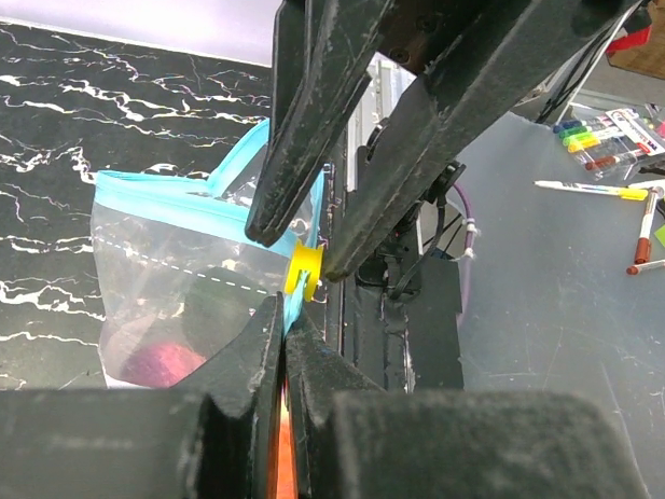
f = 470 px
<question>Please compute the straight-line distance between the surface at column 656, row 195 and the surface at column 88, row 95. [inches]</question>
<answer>Roughly 29.7 inches</answer>
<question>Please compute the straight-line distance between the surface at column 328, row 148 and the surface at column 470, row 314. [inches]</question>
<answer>Roughly 16.8 inches</answer>
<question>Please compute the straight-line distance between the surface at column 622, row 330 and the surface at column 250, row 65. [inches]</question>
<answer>Roughly 22.2 inches</answer>
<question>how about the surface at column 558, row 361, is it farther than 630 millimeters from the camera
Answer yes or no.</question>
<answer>No</answer>
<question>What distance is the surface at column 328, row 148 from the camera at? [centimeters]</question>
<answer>Roughly 10.8 centimeters</answer>
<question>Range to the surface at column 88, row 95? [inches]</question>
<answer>Roughly 21.5 inches</answer>
